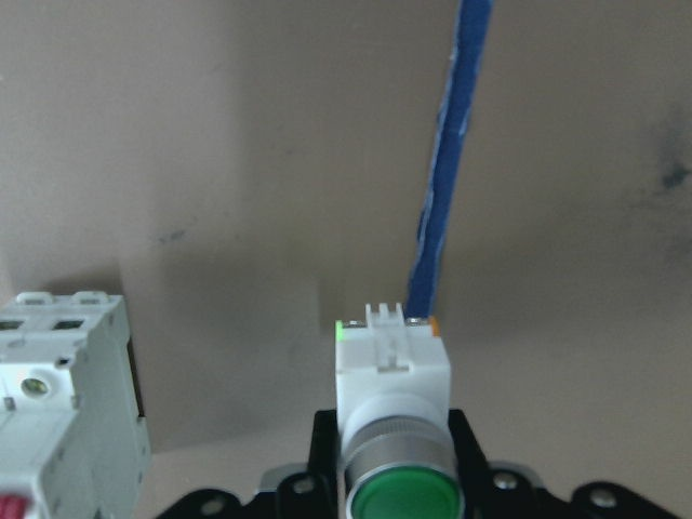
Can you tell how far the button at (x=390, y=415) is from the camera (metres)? about 0.135 metres
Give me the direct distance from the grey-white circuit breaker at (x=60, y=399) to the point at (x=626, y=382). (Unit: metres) about 0.202 metres
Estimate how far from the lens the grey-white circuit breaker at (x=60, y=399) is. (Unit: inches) about 5.2 inches
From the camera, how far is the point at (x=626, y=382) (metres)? about 0.202 metres
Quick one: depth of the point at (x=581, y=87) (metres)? about 0.152 metres
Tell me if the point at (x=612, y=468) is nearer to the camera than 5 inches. nope
